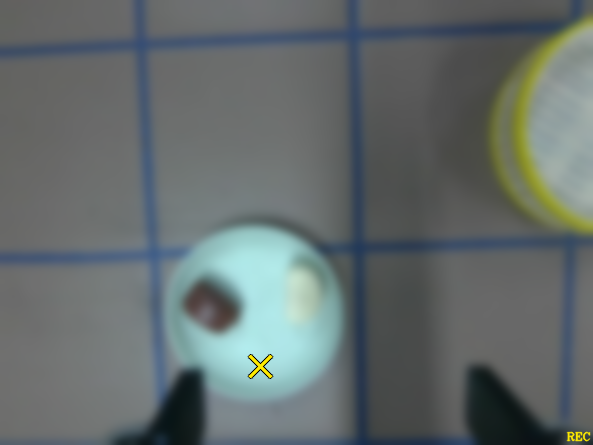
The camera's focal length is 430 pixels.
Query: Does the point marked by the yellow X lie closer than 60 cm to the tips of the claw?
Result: yes
